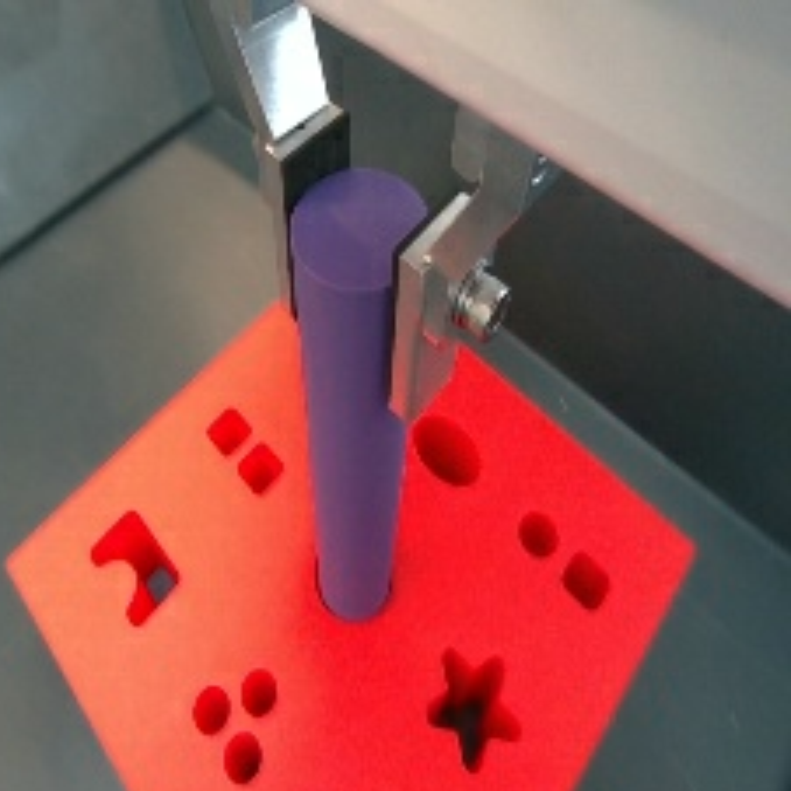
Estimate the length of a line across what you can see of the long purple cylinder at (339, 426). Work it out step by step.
Real size ≈ 14.0 cm
Endpoints: (324, 598), (362, 169)
Size in the image = sqrt((362 - 324)^2 + (598 - 169)^2) = 431 px
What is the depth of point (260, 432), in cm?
28.2
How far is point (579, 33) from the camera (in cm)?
6.4
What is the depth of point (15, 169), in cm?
41.4
